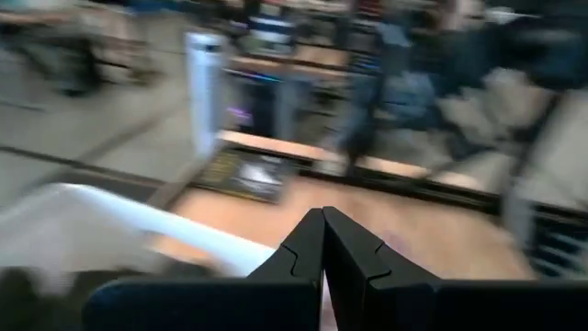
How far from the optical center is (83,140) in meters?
2.608

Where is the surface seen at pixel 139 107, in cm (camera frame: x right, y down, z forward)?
(-175.9, -68.9, 331.6)

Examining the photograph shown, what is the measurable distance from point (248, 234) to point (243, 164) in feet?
0.782

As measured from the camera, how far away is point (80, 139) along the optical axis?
2619 mm

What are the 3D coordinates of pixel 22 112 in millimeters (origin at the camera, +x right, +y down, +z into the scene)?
(-2750, -562, 2958)

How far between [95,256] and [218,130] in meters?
1.845

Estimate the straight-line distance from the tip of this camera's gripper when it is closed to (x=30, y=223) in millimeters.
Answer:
336

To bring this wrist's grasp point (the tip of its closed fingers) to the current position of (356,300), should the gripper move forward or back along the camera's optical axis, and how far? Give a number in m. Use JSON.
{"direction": "back", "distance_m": 0.041}

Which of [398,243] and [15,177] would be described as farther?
[15,177]

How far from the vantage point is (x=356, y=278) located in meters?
0.068

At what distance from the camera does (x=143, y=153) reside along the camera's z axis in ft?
8.260

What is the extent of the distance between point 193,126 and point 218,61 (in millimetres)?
1408

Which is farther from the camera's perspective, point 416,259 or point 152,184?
point 152,184

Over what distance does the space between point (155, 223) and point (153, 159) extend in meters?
2.384

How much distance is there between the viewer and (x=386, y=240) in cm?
61.1

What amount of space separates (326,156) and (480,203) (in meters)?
0.409

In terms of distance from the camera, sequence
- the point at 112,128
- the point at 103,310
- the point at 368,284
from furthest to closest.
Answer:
the point at 112,128 → the point at 368,284 → the point at 103,310

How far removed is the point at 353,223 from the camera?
3.44 inches

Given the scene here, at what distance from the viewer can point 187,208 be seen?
639 mm

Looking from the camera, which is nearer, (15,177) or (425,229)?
(425,229)

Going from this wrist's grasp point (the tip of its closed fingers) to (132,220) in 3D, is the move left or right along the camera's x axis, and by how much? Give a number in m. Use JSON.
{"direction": "left", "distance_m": 0.179}

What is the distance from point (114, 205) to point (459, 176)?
2.701 feet

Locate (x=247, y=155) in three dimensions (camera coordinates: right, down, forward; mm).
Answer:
(-131, -34, 804)

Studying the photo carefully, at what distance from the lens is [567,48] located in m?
0.260

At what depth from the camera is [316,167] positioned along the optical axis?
79.6cm

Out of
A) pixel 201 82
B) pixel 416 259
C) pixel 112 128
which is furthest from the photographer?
pixel 112 128

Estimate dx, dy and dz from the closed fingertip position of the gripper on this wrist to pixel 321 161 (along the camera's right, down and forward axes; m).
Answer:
(0.059, -0.039, 0.717)
